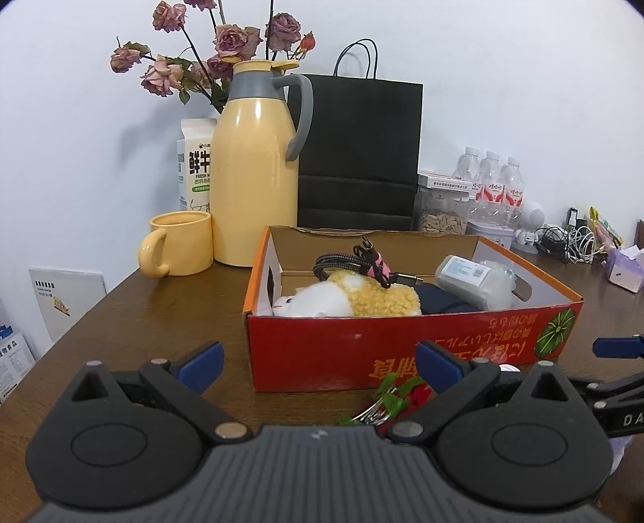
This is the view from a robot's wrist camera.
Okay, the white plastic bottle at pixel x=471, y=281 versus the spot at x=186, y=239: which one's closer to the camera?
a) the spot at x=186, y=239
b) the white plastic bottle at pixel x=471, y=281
b)
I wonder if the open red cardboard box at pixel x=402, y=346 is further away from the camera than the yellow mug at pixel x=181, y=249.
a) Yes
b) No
b)
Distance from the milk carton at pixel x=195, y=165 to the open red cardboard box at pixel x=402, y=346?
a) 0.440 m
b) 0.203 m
a)
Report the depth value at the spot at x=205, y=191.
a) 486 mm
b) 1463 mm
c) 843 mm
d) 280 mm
a)
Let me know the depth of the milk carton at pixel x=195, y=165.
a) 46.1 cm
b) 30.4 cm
a)
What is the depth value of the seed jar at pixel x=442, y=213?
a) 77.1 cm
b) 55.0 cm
b)
